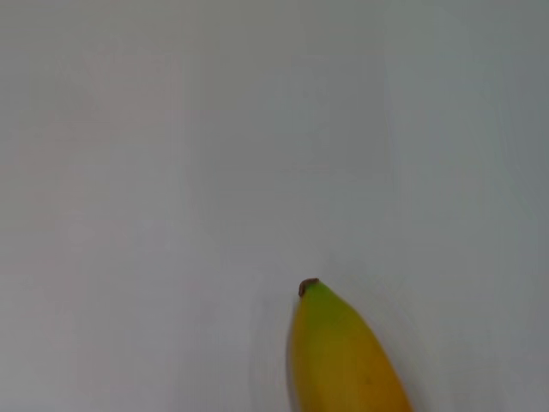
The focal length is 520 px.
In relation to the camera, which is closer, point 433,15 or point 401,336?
point 401,336

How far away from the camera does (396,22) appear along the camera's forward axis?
28.0cm

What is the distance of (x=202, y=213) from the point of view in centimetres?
22.8

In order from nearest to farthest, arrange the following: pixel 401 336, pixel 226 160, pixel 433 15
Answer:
pixel 401 336, pixel 226 160, pixel 433 15

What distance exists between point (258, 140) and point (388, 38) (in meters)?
0.093

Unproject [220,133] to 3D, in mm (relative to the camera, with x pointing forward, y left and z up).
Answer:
(246, 23, 35)

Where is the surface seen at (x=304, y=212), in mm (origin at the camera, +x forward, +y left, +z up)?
(229, -15, -2)

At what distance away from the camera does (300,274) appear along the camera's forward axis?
21.6 centimetres

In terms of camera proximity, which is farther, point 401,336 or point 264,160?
point 264,160

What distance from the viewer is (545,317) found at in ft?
0.692

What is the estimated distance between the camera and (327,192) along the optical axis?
0.233 m

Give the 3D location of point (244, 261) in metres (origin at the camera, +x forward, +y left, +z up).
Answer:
(0.218, 0.010, -0.022)

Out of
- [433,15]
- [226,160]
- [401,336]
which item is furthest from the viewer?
[433,15]

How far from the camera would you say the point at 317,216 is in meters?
0.228

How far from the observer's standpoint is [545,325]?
20.9 cm

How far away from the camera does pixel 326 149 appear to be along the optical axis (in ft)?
0.799

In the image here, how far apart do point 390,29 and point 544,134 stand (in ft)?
0.305

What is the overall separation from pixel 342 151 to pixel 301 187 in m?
0.028

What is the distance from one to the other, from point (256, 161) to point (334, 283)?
0.219ft

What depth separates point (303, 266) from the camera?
21.7 centimetres

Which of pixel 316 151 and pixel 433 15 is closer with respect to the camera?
pixel 316 151

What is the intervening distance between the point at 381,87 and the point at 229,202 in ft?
0.322

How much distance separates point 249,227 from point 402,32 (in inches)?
5.44
